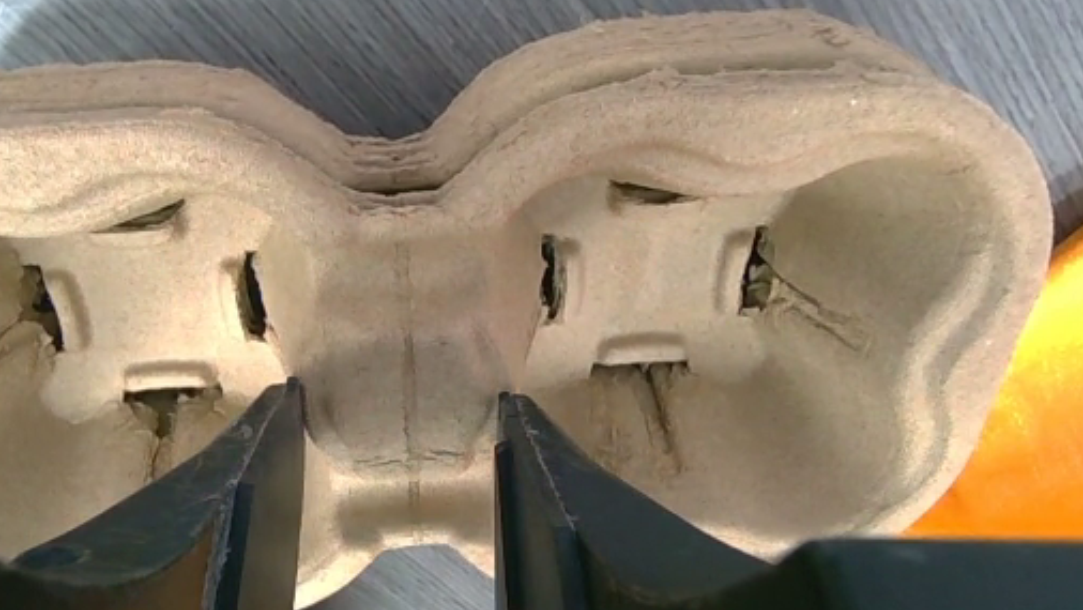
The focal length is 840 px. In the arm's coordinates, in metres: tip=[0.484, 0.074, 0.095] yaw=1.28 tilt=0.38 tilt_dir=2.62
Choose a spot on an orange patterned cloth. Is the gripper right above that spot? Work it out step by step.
Orange patterned cloth: pixel (1032, 474)
Going straight down, the gripper lands at: (405, 408)
Error right in the image ≈ 0.175 m
Error up in the image ≈ -0.060 m
Image right, in the arm's axes = (cos(yaw), sin(yaw)) = (cos(1.28), sin(1.28)) = (0.287, 0.958)
Image up, in the arm's axes = (-sin(yaw), cos(yaw)) = (-0.958, 0.287)
Move = error right · image right + error up · image up = 0.175 · (0.287, 0.958) + (-0.060) · (-0.958, 0.287) = (0.108, 0.150) m
New position = tip + move = (0.484, 0.074) + (0.108, 0.150) = (0.592, 0.224) m
Length of the move = √(0.108² + 0.150²) = 0.185 m
Lined up (within 0.02 m)? 0.185 ≥ 0.02, so no
